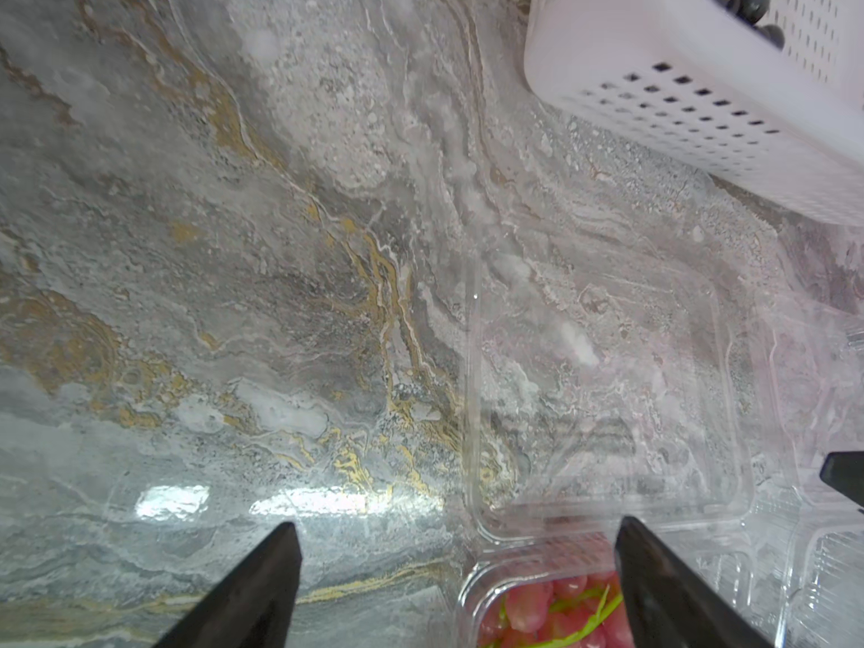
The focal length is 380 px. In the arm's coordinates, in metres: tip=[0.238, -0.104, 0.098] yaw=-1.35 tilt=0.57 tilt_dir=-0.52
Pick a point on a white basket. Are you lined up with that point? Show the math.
White basket: pixel (652, 64)
Spot straight below the gripper: (385, 428)
Error right in the picture ≈ 0.078 m
Error up in the picture ≈ 0.131 m
Picture right, in the arm's axes = (cos(yaw), sin(yaw)) = (cos(-1.35), sin(-1.35)) = (0.219, -0.976)
Picture up, in the arm's axes = (-sin(yaw), cos(yaw)) = (0.976, 0.219)
Move = error right × picture right + error up × picture up = 0.078 × (0.219, -0.976) + 0.131 × (0.976, 0.219) = (0.145, -0.047) m
Goal = tip + move = (0.238, -0.104) + (0.145, -0.047) = (0.383, -0.151) m
Distance to move = √(0.145² + (-0.047)²) = 0.152 m
Lined up (within 0.02 m)? 0.152 ≥ 0.02, so no
